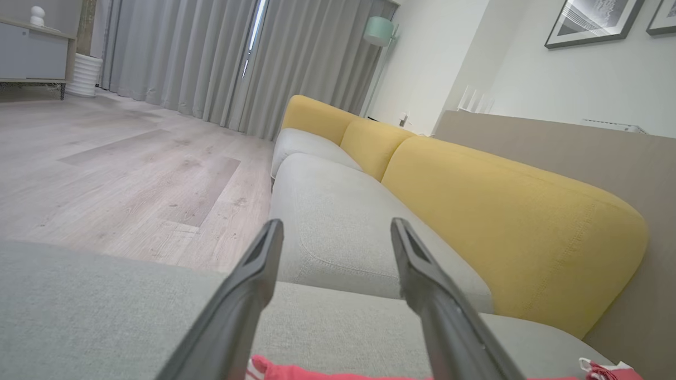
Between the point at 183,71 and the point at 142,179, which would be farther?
the point at 183,71

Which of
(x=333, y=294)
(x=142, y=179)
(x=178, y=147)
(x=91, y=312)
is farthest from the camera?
(x=178, y=147)

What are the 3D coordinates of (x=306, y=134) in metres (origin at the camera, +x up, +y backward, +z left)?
(0.486, -2.416, 0.278)

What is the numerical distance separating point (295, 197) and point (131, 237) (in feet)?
1.927

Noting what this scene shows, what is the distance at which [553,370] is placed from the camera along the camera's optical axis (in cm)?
37.7

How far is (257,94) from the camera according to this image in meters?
3.342

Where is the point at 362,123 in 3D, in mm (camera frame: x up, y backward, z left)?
(572, -2381, -206)

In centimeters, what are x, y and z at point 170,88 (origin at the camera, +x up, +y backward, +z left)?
(116.8, -313.0, 193.1)

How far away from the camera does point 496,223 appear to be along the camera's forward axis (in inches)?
32.24

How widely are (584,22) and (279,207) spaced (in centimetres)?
170.0

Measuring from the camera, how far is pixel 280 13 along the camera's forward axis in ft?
10.290

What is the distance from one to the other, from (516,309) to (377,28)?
2958 millimetres

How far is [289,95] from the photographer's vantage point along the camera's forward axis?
3.412 m

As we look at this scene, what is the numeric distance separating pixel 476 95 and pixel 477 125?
1.289ft

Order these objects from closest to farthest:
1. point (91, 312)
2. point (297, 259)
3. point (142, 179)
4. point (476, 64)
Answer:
point (91, 312), point (297, 259), point (142, 179), point (476, 64)

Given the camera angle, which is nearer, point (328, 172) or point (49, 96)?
point (328, 172)

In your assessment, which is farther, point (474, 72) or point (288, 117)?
point (288, 117)

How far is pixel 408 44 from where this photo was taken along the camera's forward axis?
273.2 cm

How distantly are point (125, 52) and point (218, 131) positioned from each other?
1332 millimetres

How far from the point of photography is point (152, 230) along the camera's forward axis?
0.970 m

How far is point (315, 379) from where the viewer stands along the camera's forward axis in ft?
0.689

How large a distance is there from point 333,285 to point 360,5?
3.629m

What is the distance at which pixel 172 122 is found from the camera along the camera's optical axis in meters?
2.641
